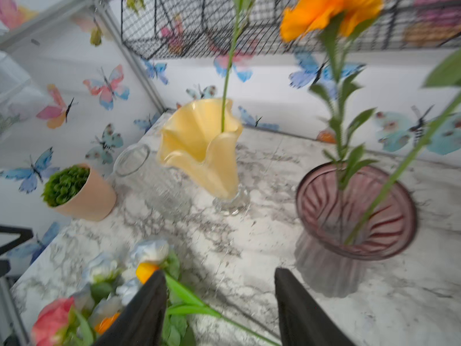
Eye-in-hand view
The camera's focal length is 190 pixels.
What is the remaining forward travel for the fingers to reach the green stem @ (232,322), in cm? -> 13.0 centimetres
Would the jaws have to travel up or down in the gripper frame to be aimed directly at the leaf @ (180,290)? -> down
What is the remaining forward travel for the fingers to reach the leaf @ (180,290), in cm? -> 14.5 centimetres
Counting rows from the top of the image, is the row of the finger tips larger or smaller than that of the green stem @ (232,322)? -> smaller
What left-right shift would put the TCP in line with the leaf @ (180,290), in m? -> 0.061 metres left
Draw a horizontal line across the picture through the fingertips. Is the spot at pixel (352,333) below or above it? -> below
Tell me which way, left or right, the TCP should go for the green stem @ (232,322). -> right
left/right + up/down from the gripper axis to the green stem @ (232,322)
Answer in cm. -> 2.8 centimetres right / 28.2 centimetres down
